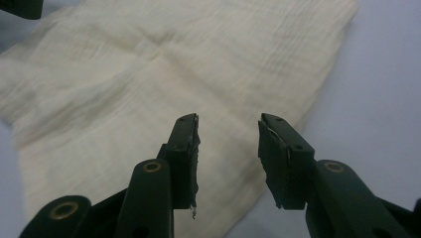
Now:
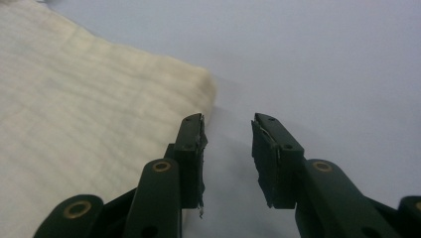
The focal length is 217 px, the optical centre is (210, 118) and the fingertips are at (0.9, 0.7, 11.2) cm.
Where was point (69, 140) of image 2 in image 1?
[215, 45]
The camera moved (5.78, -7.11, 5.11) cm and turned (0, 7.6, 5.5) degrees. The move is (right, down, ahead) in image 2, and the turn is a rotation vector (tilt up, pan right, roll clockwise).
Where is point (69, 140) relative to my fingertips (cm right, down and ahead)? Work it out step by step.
Match in image 1: (215, 45)
Lens distortion: small
Corrected for the turn = (215, 45) rotated by (0, -7.6, -5.5) degrees = (179, 46)
Disparity in x = 179 − 69 = 110 px
Pixels from centre = 179 − 210 = -31 px
Depth = (focal length × move right − pixels from centre × move ahead) ÷ disparity = (217 × 5.78 − (-31) × 5.11) ÷ 110 = (1254.26 − (-158.41)) ÷ 110 = 1412.67 ÷ 110 = 12.8 cm
Right of the camera = (x − centre x) × depth ÷ focal length = (69 − 210) × 12.8 ÷ 217 = -8.3 cm
Down from the camera = (y − centre y) × depth ÷ focal length = (140 − 118) × 12.8 ÷ 217 = 1.3 cm
From the fingertips = (right, down, depth) − fingertips = (-8.3, 1.3, 12.8) − (0.9, 0.7, 11.2) = (-9.2, 0.6, 1.6) cm
Is that point where the fingertips would close? no
